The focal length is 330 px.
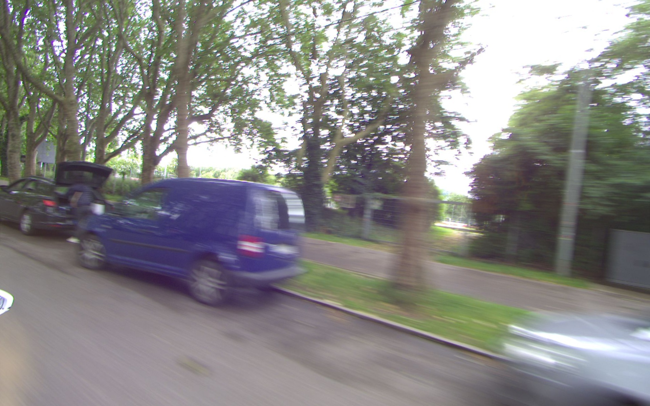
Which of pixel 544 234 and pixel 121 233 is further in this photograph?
pixel 544 234

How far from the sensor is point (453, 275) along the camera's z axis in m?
9.27

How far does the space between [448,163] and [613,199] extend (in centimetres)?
945

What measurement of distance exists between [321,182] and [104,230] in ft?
37.3

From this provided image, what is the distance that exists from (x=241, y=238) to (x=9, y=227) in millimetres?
8578

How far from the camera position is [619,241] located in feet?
34.2

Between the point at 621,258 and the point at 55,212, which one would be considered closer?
the point at 55,212

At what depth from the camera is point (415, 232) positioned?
6125 mm

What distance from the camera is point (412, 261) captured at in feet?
20.2

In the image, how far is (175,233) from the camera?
512cm

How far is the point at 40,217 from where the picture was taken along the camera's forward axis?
8042mm

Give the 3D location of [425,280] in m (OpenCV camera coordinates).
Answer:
(1.83, 1.23, 6.18)

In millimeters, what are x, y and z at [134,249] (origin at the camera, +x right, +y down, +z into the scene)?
(-3131, 589, 5443)

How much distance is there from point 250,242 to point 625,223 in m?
12.3

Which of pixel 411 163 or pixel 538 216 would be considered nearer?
pixel 411 163

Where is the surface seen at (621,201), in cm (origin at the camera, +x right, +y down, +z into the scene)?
(911, -32, 1032)

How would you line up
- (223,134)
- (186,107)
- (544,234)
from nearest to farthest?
(186,107) < (544,234) < (223,134)

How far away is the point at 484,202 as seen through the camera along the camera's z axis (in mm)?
13919

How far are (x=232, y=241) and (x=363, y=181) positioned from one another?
1513 centimetres

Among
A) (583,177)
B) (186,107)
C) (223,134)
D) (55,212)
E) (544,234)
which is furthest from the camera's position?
(223,134)

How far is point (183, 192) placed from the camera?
5304 mm

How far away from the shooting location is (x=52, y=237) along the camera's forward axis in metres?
8.26

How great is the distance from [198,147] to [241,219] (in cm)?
2903
